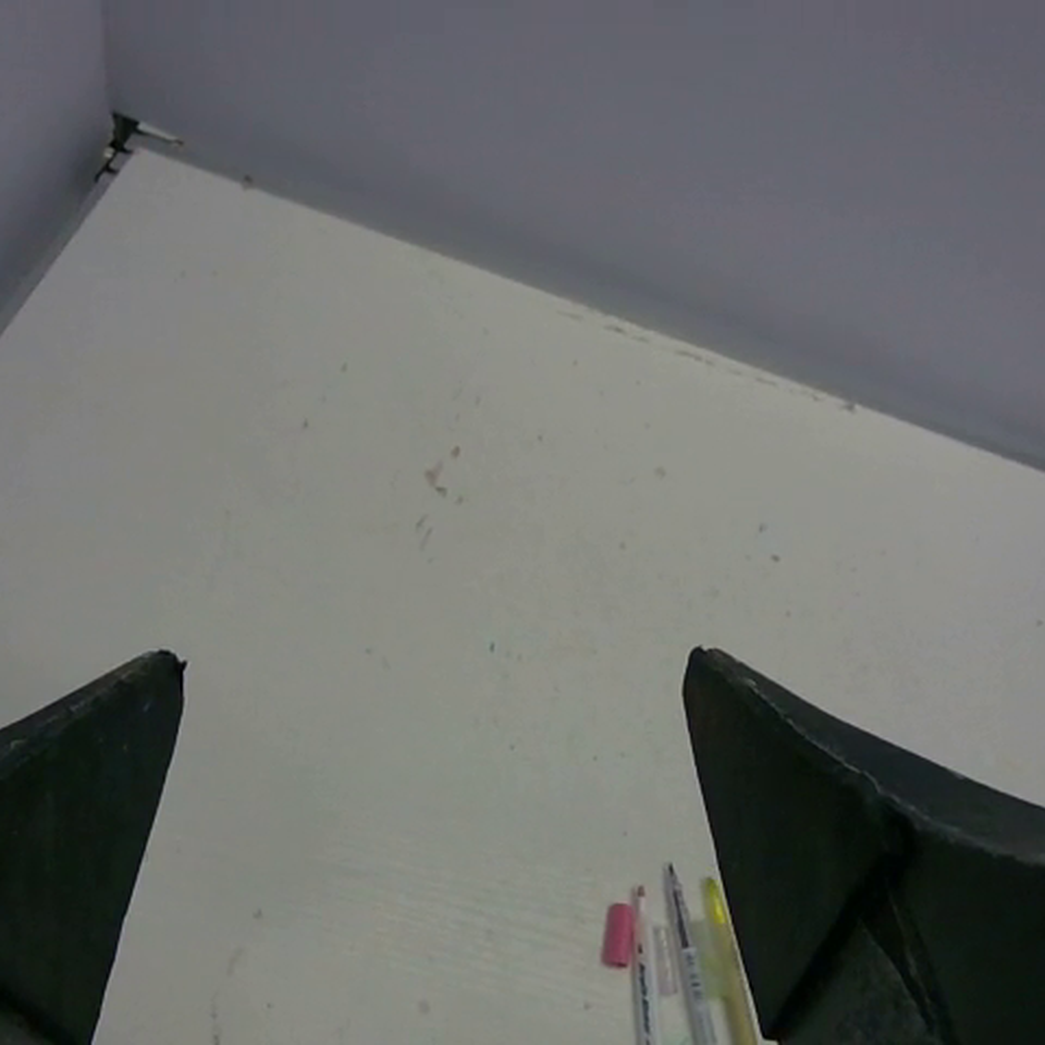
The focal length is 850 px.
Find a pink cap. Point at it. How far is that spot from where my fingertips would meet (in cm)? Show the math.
Where the fingertips would meet: at (445, 669), depth ~ 14.8 cm
Pink cap: at (617, 952), depth ~ 44.8 cm
Forward = object depth - fingertip depth = 44.8 - 14.8 = 30.0 cm
Right of the fingertips ~ 7.4 cm
Down from the fingertips ~ 20.0 cm
Total distance = sqrt(forward**2 + right**2 + down**2) = sqrt(30.0**2 + 7.4**2 + 20.0**2) = 36.8 cm
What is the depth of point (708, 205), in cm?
69.4
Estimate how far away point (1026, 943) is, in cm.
6.1
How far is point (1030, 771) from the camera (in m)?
0.604
